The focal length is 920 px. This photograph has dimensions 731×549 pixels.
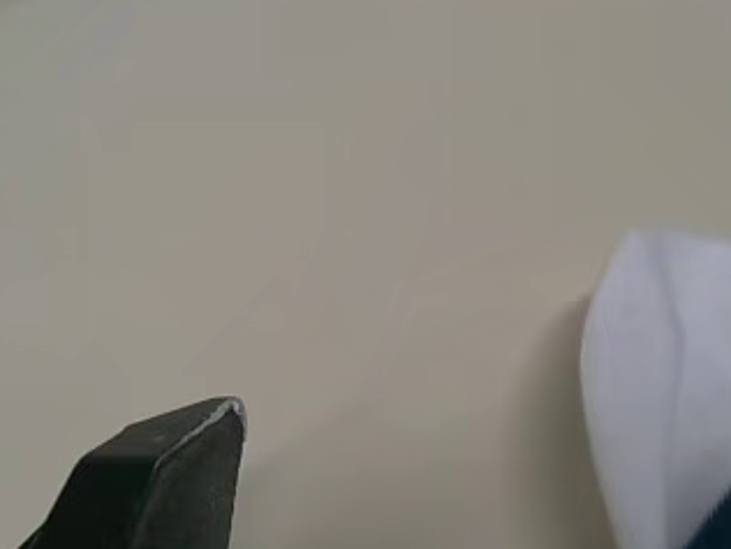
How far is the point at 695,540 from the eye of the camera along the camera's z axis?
0.123 metres

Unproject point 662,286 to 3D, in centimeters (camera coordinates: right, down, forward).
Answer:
(4.2, 0.2, 12.9)

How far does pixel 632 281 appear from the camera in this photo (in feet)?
0.419

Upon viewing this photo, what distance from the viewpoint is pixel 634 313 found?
0.123 meters

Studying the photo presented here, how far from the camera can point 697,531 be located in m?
0.124

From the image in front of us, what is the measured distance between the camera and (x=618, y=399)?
0.124 meters

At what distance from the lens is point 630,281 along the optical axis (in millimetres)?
128

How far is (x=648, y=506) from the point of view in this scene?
12.3cm

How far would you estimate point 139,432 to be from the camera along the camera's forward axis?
87mm

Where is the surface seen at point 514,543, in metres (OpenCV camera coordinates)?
(0.022, 0.039, 0.131)

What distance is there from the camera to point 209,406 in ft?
0.326
